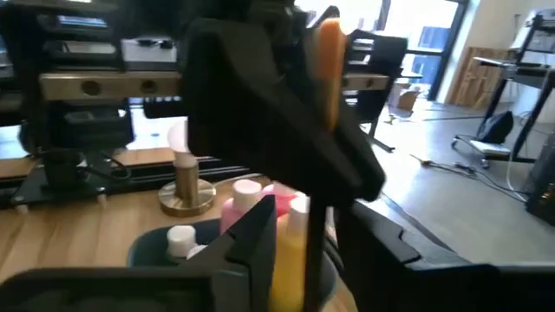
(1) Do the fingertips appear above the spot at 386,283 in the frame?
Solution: yes
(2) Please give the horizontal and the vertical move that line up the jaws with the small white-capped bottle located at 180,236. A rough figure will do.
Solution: 0.12 metres left; 0.12 metres down
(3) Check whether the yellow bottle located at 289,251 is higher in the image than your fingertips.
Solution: no
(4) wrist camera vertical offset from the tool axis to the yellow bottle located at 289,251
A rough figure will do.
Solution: 0.11 metres down
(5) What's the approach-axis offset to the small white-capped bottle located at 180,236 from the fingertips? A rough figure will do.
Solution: 0.15 metres
